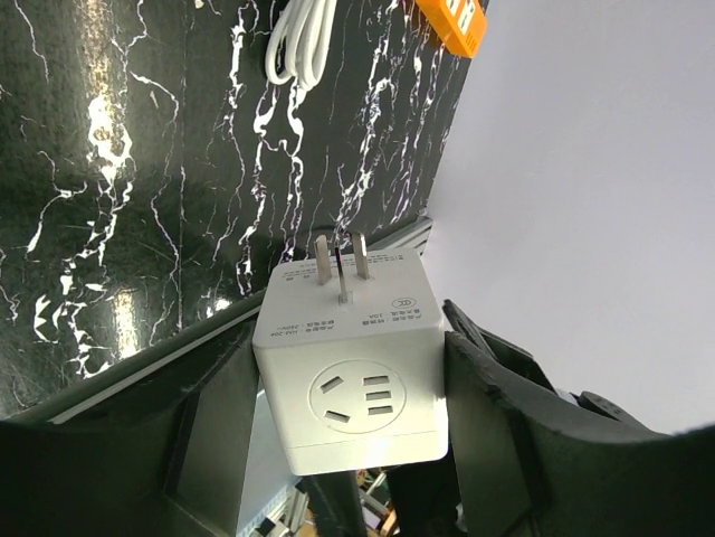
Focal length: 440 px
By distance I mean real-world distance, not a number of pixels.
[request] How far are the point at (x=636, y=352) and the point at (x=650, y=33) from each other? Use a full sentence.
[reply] The estimated distance from the point at (x=650, y=33) to the point at (x=636, y=352) is 0.484 metres.
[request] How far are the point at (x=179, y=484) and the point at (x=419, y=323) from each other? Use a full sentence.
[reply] The estimated distance from the point at (x=419, y=323) to the point at (x=179, y=484) is 0.075 metres.
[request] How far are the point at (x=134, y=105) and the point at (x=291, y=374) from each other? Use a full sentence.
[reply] The estimated distance from the point at (x=291, y=374) to the point at (x=134, y=105) is 0.217 metres.
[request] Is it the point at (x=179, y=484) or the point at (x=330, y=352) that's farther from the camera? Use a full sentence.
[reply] Out of the point at (x=179, y=484) and the point at (x=330, y=352), the one further from the camera is the point at (x=330, y=352).
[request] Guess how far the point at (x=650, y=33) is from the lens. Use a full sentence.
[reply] The point at (x=650, y=33) lies at roughly 0.572 metres from the camera.
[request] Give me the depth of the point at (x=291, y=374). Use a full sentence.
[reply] The depth of the point at (x=291, y=374) is 0.133 metres.
